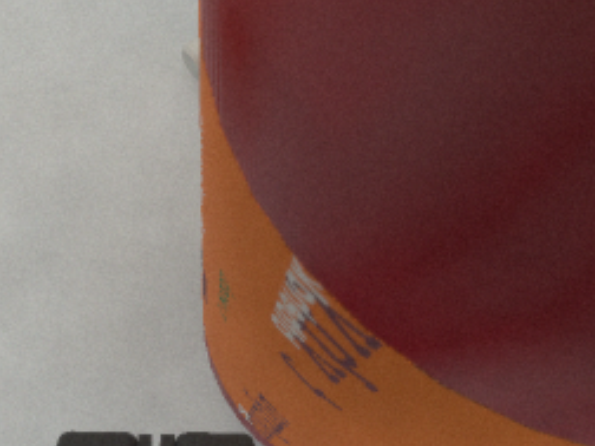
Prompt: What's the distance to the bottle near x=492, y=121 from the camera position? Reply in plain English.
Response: About 1.4 inches.

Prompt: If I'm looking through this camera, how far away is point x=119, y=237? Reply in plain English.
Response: Around 7.2 inches.

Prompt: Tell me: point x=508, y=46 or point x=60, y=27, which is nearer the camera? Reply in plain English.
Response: I'd say point x=508, y=46.

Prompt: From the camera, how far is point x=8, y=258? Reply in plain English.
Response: Its depth is about 7.0 inches.

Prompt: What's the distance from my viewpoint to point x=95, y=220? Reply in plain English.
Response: I'd say 7.2 inches.

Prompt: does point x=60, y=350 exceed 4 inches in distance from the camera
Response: Yes

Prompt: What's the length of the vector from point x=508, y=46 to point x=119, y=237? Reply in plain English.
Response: About 6.1 inches.

